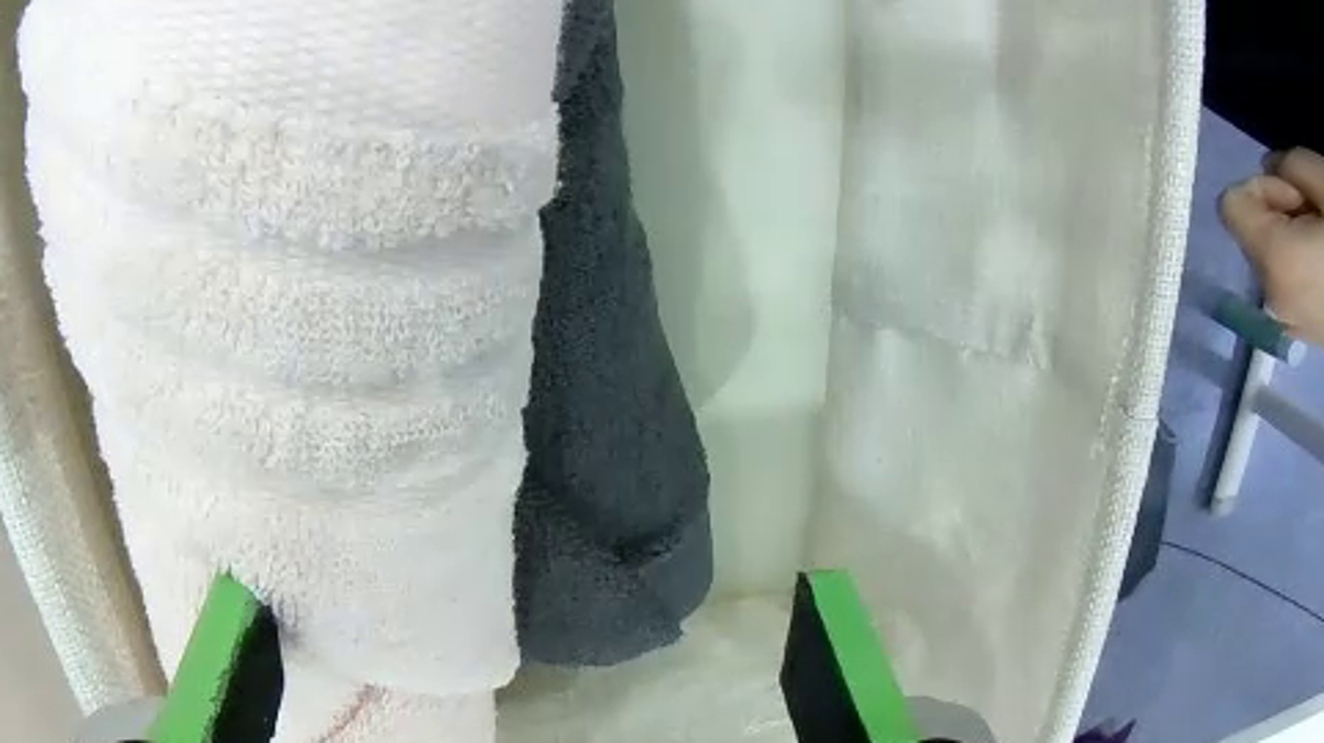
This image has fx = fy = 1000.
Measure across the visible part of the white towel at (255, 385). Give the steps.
True span ~ 6.1 cm
Endpoints: (84, 377), (524, 398)
Span in pixels = sqrt((524 - 84)**2 + (398 - 377)**2) = 441 px
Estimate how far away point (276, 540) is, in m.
0.13
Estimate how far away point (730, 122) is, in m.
0.27
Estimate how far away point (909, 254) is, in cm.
25.9
